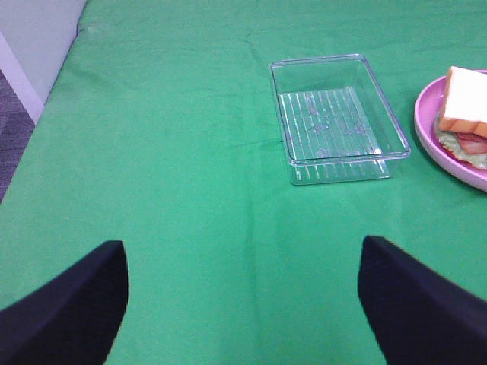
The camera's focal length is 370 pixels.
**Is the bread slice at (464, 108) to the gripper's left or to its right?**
Right

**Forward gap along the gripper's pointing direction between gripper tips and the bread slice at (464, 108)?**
32.8 cm

